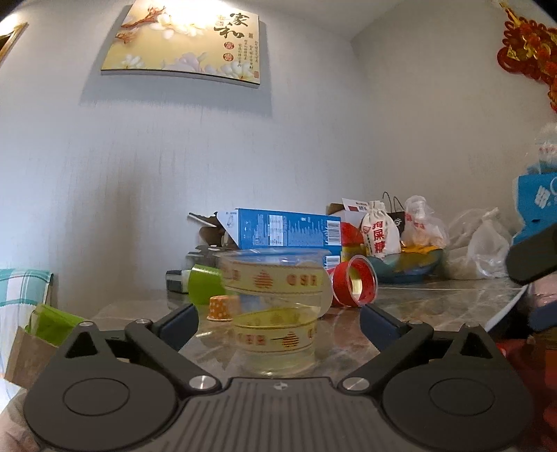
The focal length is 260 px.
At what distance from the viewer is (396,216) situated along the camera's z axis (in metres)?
1.051

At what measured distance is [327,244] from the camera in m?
0.723

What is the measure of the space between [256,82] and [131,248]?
83.2cm

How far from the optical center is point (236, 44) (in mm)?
923

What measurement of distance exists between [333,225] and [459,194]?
624 mm

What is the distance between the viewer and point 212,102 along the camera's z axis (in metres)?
0.889

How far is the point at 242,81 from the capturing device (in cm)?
92.9

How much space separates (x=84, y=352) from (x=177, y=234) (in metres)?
0.777

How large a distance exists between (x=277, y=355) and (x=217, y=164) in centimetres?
85.3

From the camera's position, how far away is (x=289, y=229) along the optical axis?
674 mm

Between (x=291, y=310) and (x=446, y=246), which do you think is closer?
(x=291, y=310)

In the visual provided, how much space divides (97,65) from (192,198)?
0.750m

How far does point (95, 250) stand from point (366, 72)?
1.697 m

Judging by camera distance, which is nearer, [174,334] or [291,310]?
[174,334]

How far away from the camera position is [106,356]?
2.45 inches

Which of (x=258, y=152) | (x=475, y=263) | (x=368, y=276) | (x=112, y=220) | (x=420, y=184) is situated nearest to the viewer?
(x=368, y=276)

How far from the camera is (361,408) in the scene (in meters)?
0.050

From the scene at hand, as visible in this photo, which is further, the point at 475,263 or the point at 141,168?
the point at 141,168

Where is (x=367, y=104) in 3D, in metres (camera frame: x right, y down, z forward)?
(0.526, -0.850, 1.314)

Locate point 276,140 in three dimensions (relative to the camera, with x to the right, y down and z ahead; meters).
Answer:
(-0.007, -0.438, 1.006)

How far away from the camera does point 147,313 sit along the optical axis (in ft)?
1.164

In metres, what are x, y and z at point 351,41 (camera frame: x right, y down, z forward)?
(0.522, -1.476, 1.373)

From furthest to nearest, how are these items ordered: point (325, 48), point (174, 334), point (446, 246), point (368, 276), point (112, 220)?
point (325, 48), point (112, 220), point (446, 246), point (368, 276), point (174, 334)
